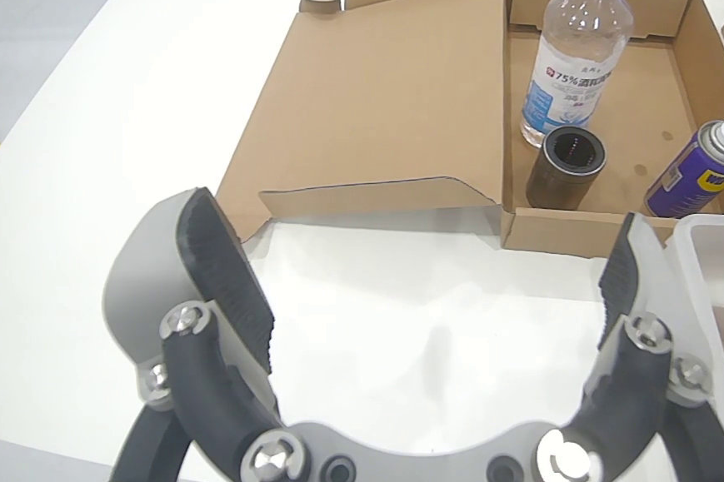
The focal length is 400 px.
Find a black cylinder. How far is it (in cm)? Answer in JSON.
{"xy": [571, 159], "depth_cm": 33.7}
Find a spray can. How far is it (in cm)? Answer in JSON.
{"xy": [719, 150], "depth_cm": 28.0}
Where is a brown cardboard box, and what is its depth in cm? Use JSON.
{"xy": [390, 101], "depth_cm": 38.9}
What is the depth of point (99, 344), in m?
0.316
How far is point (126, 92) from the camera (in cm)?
46.5
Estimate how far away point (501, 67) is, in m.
0.372
